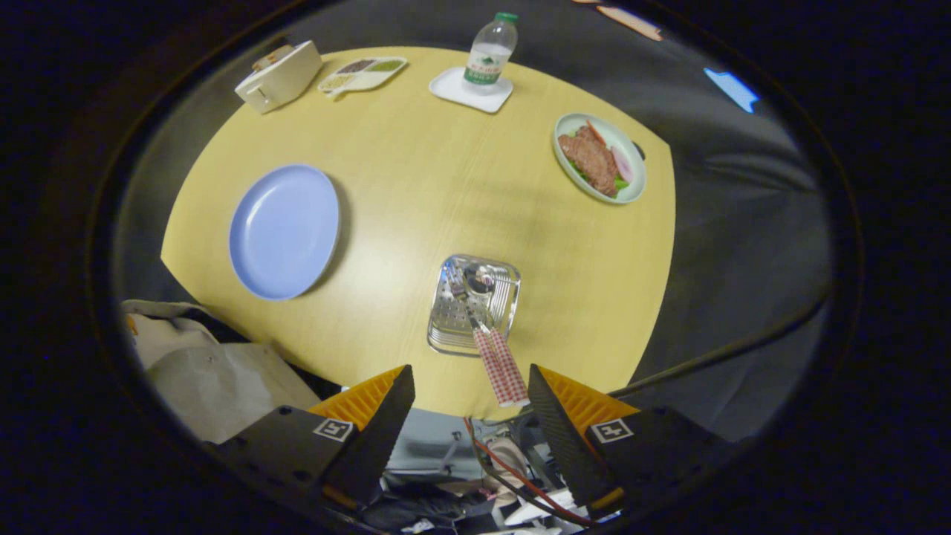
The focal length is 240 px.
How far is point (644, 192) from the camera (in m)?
0.37
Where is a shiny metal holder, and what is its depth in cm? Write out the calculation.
Location: (453, 327)
Edge pixels: (433, 300), (514, 315)
Span in pixels = sqrt((514 - 433)^2 + (315 - 300)^2) = 82 px
Physical span: about 11.3 cm
Distance = focal length * physical span / span in pixels = 240 * 11.3 / 82 = 33.1 cm
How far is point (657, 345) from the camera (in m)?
0.59
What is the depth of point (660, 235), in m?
0.38
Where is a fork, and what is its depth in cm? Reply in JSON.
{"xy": [483, 338], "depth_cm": 24.4}
